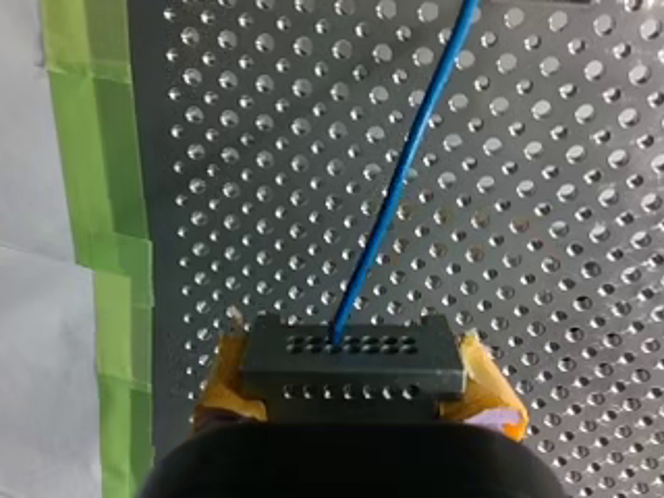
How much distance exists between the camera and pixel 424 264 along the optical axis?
0.352 metres

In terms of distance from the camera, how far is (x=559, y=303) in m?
0.341

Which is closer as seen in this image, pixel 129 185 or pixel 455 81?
pixel 455 81

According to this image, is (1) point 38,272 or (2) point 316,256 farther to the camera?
(1) point 38,272

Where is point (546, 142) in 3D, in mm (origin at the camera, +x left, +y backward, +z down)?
(-106, -309, -53)

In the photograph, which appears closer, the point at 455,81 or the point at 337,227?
the point at 455,81

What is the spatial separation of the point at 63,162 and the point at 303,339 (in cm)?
30.0

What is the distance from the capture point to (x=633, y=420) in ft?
1.179

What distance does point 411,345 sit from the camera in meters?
0.120

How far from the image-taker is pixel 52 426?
18.49 inches

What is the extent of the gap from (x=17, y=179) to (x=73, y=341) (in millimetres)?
115

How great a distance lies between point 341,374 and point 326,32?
23.8 cm

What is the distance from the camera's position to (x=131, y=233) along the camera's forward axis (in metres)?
0.382

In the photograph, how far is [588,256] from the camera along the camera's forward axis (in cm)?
32.7

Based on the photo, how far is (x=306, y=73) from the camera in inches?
12.66

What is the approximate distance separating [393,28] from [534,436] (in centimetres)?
25.1

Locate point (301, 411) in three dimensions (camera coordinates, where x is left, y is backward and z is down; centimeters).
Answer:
(0.6, -11.6, 3.1)

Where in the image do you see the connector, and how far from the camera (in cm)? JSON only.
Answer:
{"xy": [353, 353], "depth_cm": 11.8}
